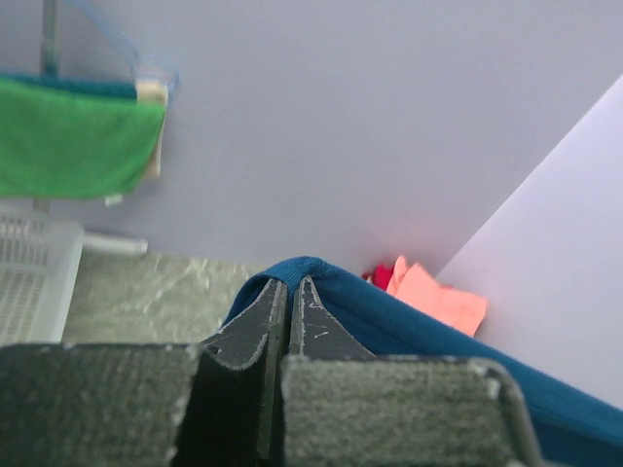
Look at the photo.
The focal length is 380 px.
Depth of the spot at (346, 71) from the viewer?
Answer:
roughly 67.1 cm
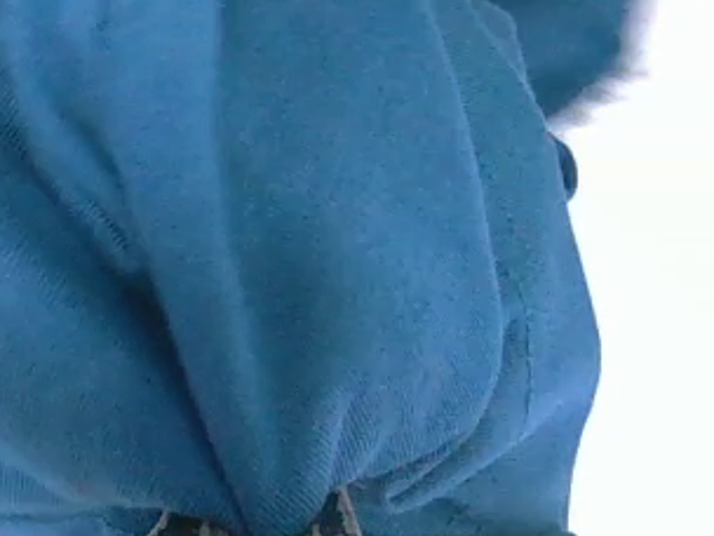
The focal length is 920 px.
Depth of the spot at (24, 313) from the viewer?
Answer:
roughly 11.9 cm
